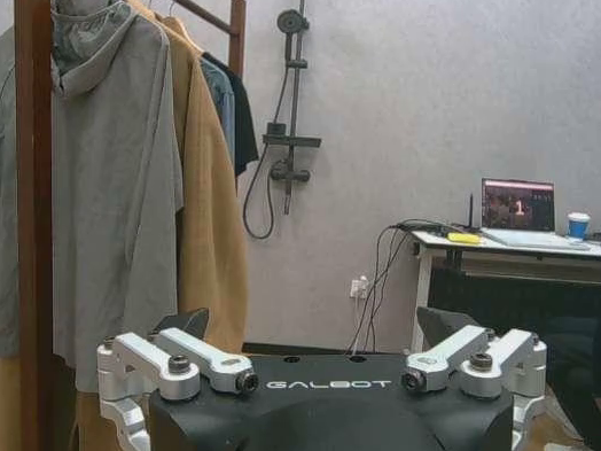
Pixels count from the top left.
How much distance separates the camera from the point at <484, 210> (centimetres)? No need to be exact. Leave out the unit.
208
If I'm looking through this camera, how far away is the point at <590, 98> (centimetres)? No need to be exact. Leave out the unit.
221
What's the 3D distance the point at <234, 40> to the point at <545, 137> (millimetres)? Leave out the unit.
1671
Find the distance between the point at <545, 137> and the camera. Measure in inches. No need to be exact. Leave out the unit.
88
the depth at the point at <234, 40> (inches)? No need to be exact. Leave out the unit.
54
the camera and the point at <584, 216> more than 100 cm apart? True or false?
True.
